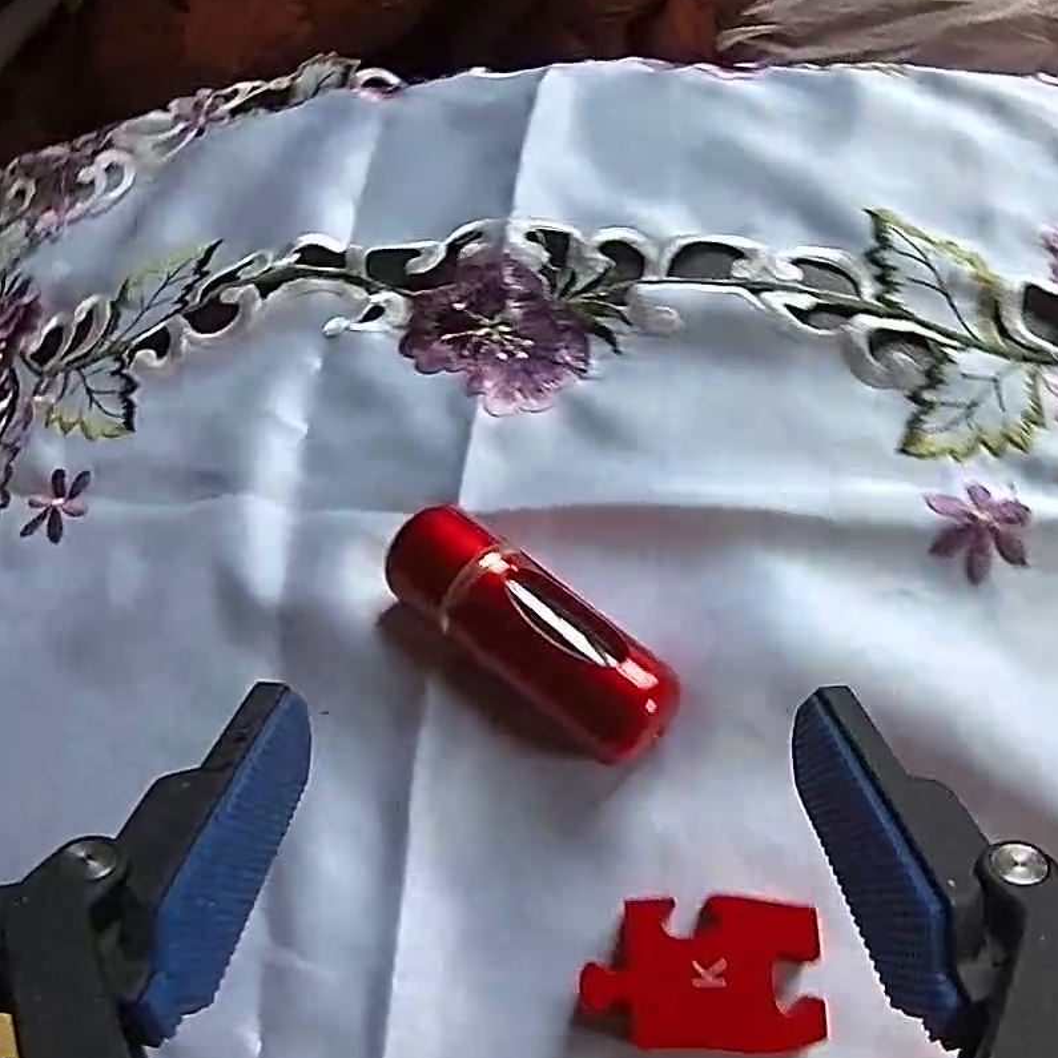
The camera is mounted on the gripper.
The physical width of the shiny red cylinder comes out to 0.02 m.
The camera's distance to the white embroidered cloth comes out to 0.20 m.
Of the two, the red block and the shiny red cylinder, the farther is the shiny red cylinder.
